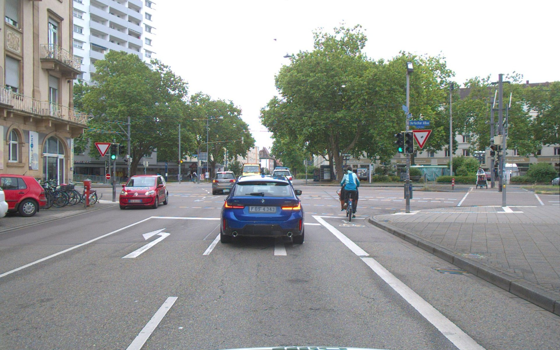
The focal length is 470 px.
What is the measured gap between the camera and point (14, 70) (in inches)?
1057

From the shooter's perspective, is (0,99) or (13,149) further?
(13,149)

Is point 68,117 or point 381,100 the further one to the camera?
point 381,100

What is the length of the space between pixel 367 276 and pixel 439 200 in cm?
1991

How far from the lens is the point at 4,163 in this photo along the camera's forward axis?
25260 mm

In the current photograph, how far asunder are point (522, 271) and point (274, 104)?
60.0 m

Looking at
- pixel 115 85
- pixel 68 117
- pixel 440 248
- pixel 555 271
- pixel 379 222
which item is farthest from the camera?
pixel 115 85

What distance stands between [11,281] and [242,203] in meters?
4.08

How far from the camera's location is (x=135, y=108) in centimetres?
7474

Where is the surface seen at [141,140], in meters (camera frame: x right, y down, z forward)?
(-23.96, -5.08, 78.78)

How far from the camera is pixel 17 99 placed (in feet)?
84.8

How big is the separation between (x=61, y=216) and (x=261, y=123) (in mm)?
50180

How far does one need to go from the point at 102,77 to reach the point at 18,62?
181 feet

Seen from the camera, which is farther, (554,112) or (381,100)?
(554,112)

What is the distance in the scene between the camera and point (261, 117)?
65.3 meters

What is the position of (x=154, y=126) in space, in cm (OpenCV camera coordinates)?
(-2191, -731, 7949)

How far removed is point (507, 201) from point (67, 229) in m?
21.0

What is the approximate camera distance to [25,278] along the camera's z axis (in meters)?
7.21

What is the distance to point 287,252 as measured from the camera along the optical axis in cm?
917

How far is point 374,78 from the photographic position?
2285 inches

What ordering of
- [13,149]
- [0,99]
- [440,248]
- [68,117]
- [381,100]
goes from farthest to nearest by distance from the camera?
[381,100] > [68,117] > [13,149] > [0,99] > [440,248]

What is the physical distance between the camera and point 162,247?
32.4ft

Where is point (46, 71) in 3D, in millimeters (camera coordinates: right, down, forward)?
(-15308, -6183, 30320)
